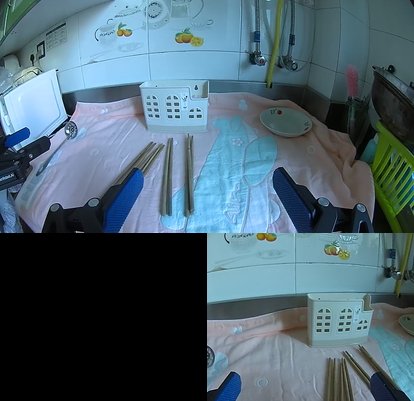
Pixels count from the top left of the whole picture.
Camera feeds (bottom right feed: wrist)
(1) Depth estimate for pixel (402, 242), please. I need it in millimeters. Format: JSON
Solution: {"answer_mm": 566}
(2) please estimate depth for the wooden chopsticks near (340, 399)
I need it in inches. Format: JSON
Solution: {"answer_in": 11.1}
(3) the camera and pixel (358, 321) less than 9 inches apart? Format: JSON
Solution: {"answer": false}
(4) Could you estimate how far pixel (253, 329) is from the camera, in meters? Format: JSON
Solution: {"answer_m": 0.499}
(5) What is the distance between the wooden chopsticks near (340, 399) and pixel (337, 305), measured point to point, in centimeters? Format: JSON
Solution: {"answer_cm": 23.4}
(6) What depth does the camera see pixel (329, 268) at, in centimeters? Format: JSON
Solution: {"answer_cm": 54.9}
